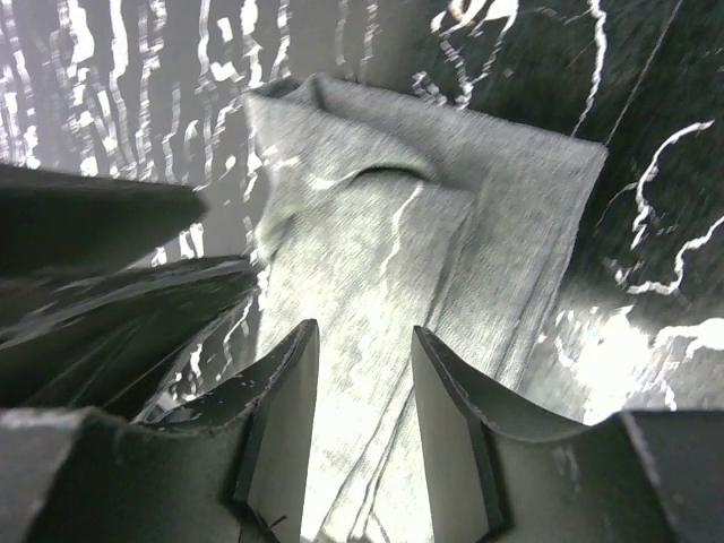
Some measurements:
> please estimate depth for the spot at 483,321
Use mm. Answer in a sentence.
Along the camera's viewing axis, the spot at 483,321 is 165 mm out.
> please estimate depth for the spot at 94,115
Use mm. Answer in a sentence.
Along the camera's viewing axis, the spot at 94,115 is 339 mm out.
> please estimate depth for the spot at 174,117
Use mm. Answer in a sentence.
Along the camera's viewing axis, the spot at 174,117 is 275 mm out.
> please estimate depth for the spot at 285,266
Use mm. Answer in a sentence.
Along the camera's viewing axis, the spot at 285,266 is 203 mm out.
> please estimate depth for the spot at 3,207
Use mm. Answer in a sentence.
Along the camera's viewing axis, the spot at 3,207 is 112 mm out.
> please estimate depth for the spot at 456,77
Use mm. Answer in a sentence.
Along the camera's viewing axis, the spot at 456,77 is 162 mm out.
